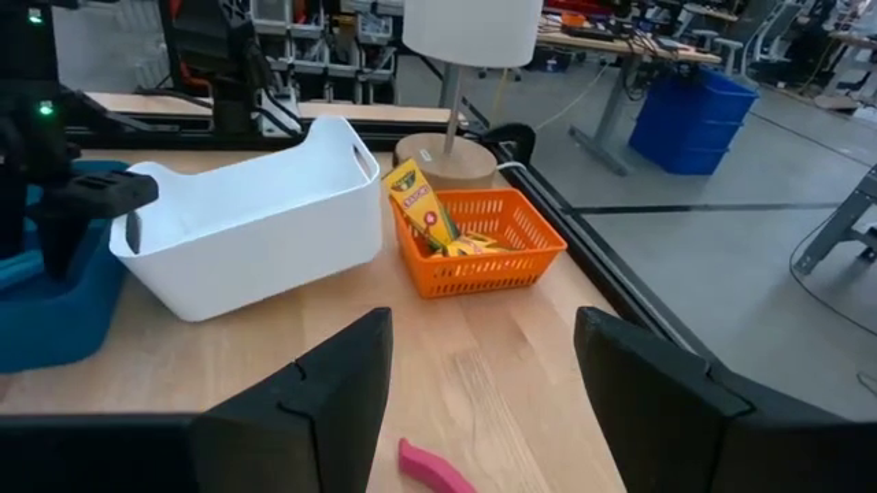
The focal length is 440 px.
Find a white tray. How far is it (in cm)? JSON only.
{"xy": [261, 225], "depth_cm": 31.3}
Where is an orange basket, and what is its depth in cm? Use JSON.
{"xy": [495, 212], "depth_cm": 50.7}
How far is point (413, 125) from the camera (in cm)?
69.8
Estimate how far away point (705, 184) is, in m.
3.010
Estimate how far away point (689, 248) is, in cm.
229.6
